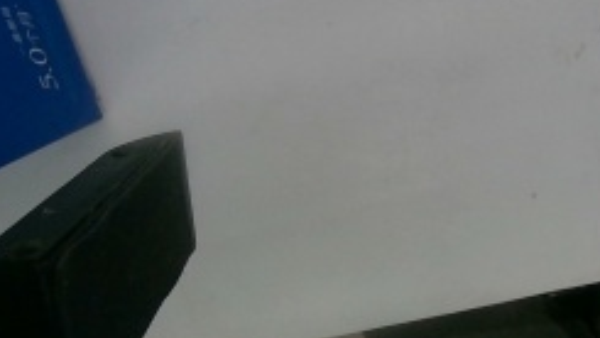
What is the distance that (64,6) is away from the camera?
0.238 meters

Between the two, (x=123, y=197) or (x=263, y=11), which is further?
(x=263, y=11)

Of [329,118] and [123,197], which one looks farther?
[329,118]

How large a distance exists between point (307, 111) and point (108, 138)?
3.62 inches

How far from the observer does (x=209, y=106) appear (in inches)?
9.67

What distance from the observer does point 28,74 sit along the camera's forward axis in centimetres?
20.8

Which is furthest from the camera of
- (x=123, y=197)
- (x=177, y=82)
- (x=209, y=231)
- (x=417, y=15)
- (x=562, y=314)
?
(x=562, y=314)

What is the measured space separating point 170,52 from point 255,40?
3.8 centimetres

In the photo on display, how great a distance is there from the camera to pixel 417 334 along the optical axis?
40.6 cm

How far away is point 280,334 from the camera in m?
0.280

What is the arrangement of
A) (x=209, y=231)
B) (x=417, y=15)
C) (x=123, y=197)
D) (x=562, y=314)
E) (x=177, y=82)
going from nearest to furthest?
(x=123, y=197) → (x=417, y=15) → (x=177, y=82) → (x=209, y=231) → (x=562, y=314)

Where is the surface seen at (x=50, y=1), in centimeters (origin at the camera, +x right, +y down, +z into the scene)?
(-10.3, -7.0, 23.0)

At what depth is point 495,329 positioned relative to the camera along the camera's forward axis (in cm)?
41.5

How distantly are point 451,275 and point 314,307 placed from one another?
70 millimetres

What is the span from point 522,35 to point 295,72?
0.102 m

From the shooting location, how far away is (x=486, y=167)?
0.788ft

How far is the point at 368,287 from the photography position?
267 mm

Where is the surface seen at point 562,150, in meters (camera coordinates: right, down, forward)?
(0.121, -0.008, 0.233)

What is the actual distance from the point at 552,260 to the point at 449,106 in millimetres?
95

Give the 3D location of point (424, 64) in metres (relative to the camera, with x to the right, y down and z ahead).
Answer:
(0.055, -0.046, 0.228)

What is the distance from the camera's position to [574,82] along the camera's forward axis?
0.222 m

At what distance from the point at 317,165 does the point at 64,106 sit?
10.7 centimetres

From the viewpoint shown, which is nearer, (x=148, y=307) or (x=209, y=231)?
(x=148, y=307)
